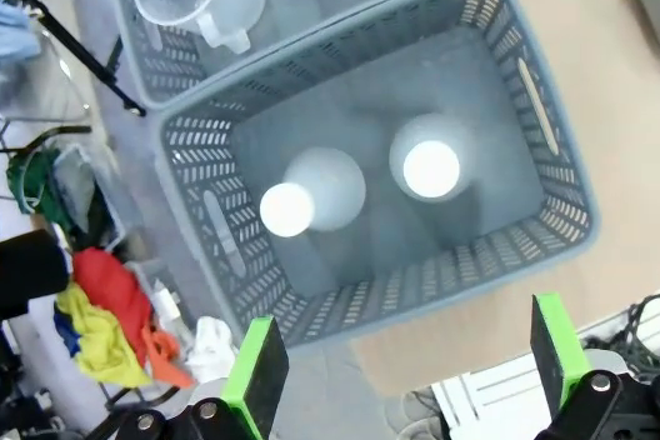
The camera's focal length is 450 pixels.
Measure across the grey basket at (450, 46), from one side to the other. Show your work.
Real size ≈ 22.3 cm
Edges: (317, 33), (428, 311)
Size in pixels = sqrt((428 - 317)^2 + (311 - 33)^2) = 299 px
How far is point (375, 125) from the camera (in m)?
0.445
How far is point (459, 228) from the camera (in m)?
0.444
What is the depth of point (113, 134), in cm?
147.7
